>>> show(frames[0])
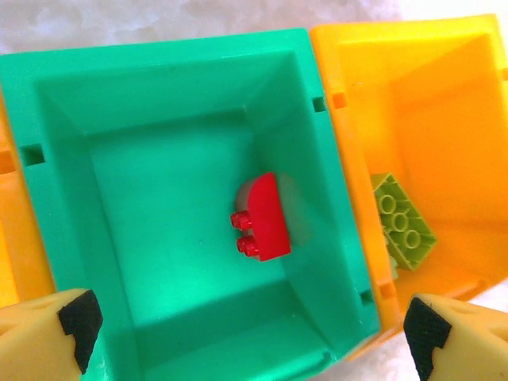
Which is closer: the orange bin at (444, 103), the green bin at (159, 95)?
Measured from the camera, the closer of the orange bin at (444, 103) and the green bin at (159, 95) is the green bin.
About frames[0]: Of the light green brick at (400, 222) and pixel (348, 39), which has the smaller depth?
Between the light green brick at (400, 222) and pixel (348, 39), the one that comes first in depth is pixel (348, 39).
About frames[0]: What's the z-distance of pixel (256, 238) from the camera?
In camera coordinates, pixel (256, 238) has a depth of 0.174m.
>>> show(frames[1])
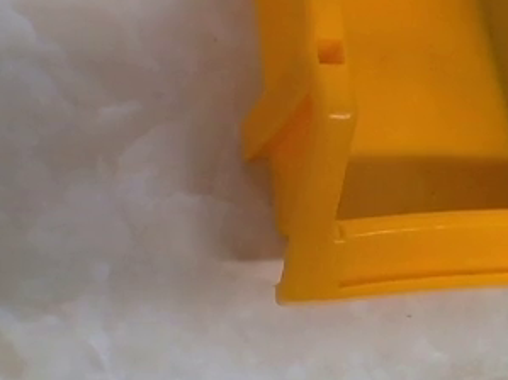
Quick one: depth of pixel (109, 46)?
From the lens, pixel (109, 46) is about 0.233m away.
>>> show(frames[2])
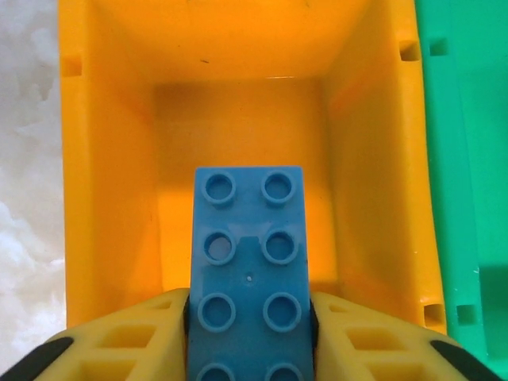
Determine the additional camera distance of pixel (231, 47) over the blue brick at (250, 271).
Compared with the blue brick at (250, 271), pixel (231, 47) is farther from the lens by 0.062m.
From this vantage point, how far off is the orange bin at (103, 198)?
The estimated depth of the orange bin at (103, 198) from the camera is 0.110m.
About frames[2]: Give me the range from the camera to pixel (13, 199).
Looking through the camera, pixel (13, 199) is about 0.173m away.
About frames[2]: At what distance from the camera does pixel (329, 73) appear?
In camera coordinates, pixel (329, 73) has a depth of 0.165m.
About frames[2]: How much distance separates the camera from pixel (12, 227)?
From the lens, pixel (12, 227) is about 0.173m away.
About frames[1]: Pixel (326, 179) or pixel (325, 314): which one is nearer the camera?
In the comparison between pixel (326, 179) and pixel (325, 314), the closer to the camera is pixel (326, 179).
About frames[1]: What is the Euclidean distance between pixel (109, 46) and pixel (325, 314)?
Pixel (109, 46) and pixel (325, 314) are 0.119m apart.
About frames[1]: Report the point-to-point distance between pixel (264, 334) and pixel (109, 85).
distance from pixel (264, 334) to pixel (109, 85) is roughly 0.099m
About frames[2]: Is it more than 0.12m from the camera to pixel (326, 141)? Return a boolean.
True
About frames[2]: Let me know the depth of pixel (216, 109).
The estimated depth of pixel (216, 109) from the camera is 0.176m.
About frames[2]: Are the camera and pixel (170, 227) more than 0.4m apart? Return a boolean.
False
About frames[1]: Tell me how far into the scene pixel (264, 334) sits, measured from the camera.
The distance from the camera to pixel (264, 334) comes out to 0.222m.
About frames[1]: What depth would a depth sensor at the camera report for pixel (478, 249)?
From where the picture was taken, pixel (478, 249) is about 0.204m away.
